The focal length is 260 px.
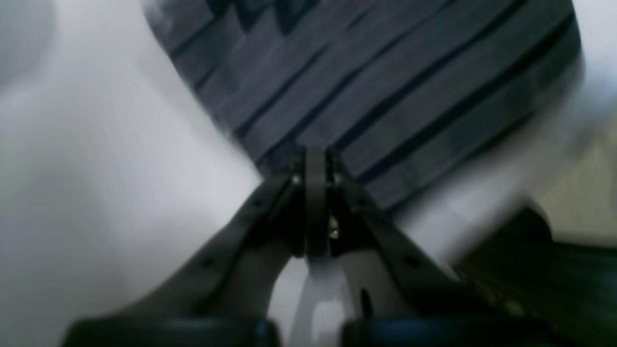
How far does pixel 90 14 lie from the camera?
238 mm

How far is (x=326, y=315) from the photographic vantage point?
0.605 ft

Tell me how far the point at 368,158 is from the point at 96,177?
230 millimetres

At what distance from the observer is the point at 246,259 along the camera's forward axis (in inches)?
2.65

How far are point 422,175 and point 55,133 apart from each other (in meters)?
0.32

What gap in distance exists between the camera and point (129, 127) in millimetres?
222

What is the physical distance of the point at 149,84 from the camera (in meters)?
0.22

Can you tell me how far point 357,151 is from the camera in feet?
0.67

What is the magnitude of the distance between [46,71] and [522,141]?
16.32 inches

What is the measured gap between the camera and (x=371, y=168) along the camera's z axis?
7.94 inches

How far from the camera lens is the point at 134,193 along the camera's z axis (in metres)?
0.22

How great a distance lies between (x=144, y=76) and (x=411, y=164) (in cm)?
23.4

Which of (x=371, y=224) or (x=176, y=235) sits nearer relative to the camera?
(x=371, y=224)

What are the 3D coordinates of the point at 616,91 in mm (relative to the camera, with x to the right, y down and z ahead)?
(225, -63, 189)

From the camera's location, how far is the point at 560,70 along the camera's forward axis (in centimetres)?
19.0

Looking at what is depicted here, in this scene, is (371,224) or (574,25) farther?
(574,25)

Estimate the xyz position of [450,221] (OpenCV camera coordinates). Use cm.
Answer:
(10.0, 3.3, 19.1)

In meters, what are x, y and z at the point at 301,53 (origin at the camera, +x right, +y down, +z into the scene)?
(-0.010, -0.100, 0.213)

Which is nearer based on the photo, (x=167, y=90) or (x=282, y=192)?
(x=282, y=192)

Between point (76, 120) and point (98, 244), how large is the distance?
0.11 meters

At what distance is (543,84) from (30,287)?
45.0 centimetres
